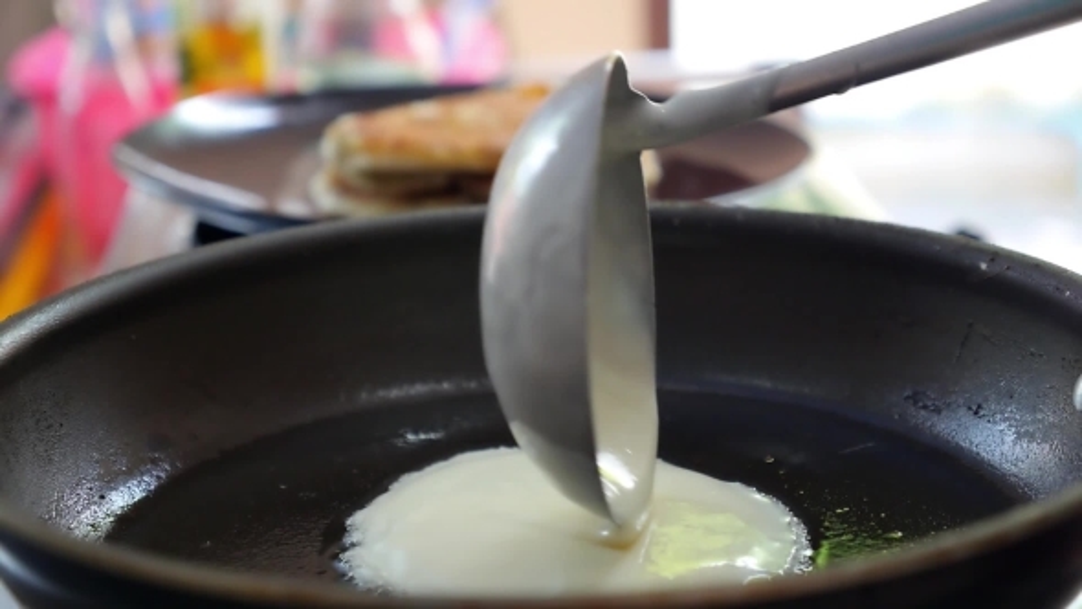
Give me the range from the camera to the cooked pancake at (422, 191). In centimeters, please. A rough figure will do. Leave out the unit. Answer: 62
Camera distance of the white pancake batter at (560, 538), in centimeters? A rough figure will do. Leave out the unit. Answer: 42
